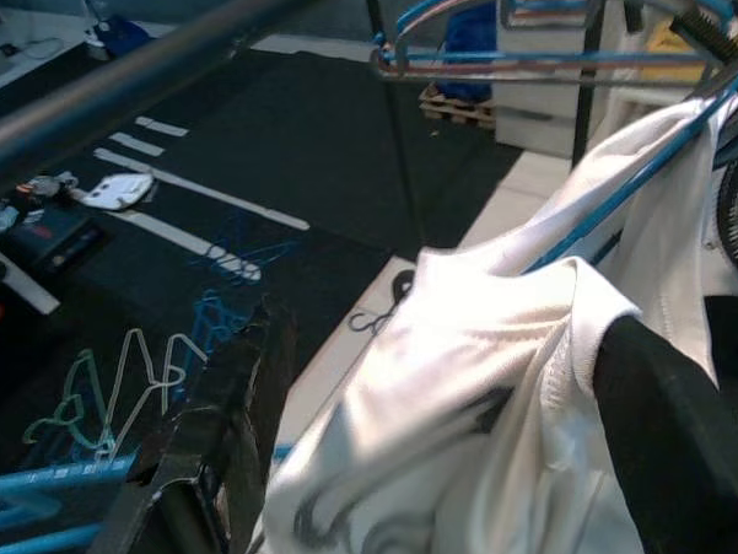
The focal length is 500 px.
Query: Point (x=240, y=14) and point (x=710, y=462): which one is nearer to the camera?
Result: point (x=710, y=462)
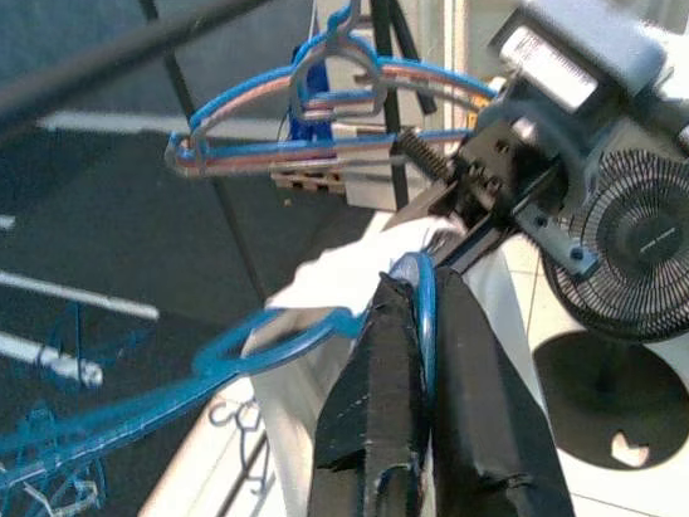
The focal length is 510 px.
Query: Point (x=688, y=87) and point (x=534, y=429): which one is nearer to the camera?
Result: point (x=534, y=429)
